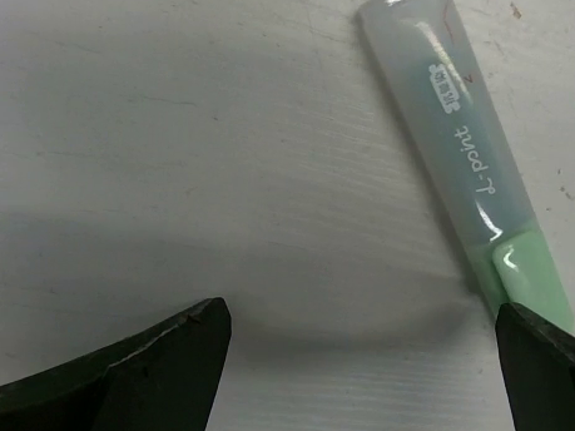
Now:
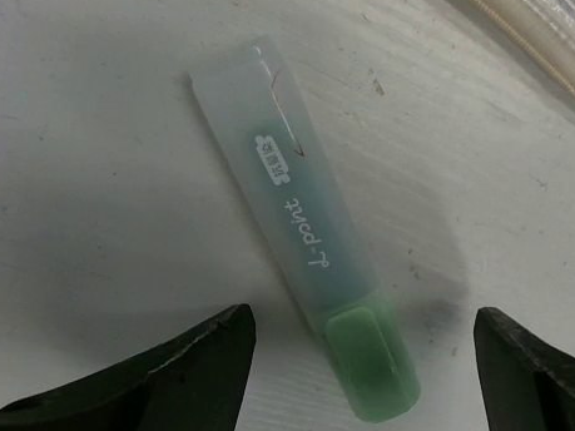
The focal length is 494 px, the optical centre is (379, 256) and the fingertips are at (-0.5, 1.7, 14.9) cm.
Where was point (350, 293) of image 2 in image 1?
[511, 219]
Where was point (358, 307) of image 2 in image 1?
[518, 233]
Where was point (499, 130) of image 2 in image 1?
out of view
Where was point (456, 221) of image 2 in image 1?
out of view
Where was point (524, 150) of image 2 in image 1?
out of view
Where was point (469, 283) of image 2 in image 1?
out of view
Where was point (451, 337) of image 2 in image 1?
out of view
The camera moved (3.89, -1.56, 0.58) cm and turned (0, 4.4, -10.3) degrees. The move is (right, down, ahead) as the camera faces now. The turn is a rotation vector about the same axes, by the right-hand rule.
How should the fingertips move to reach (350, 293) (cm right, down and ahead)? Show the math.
Same point in image 1: (511, 219)
Lens distortion: small
With the camera's turn undone = (511, 219) rotated by (0, -4.4, 10.3) degrees = (476, 240)
Disparity in x = 476 - 350 = 126 px
Pixels from centre = 476 - 379 = 97 px
Depth = (focal length · move right - pixels from centre · move ahead) / disparity = (494 · 3.89 - 97 · 0.58) / 126 = (1921.66 - 56.26) / 126 = 1865.4 / 126 = 14.8 cm
Right of the camera = (x - centre x) · depth / focal length = (350 - 379) · 14.8 / 494 = -0.9 cm
Down from the camera = (y - centre y) · depth / focal length = (293 - 256) · 14.8 / 494 = 1.1 cm
From the fingertips = (right, down, depth) - fingertips = (-0.9, 1.1, 14.8) - (-0.5, 1.7, 14.9) = (-0.4, -0.6, -0.1) cm
If I closed now, would that point be between the fingertips? yes
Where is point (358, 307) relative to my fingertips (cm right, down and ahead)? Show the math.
Same point in image 1: (518, 233)
Lens distortion: small
With the camera's turn undone = (518, 233) rotated by (0, -4.4, 10.3) degrees = (480, 255)
Disparity in x = 480 - 358 = 122 px
Pixels from centre = 480 - 379 = 101 px
Depth = (focal length · move right - pixels from centre · move ahead) / disparity = (494 · 3.89 - 101 · 0.58) / 122 = (1921.66 - 58.58) / 122 = 1863.08 / 122 = 15.3 cm
Right of the camera = (x - centre x) · depth / focal length = (358 - 379) · 15.3 / 494 = -0.7 cm
Down from the camera = (y - centre y) · depth / focal length = (307 - 256) · 15.3 / 494 = 1.6 cm
From the fingertips = (right, down, depth) - fingertips = (-0.7, 1.6, 15.3) - (-0.5, 1.7, 14.9) = (-0.2, -0.1, 0.4) cm
If I closed now, would that point be between the fingertips? yes
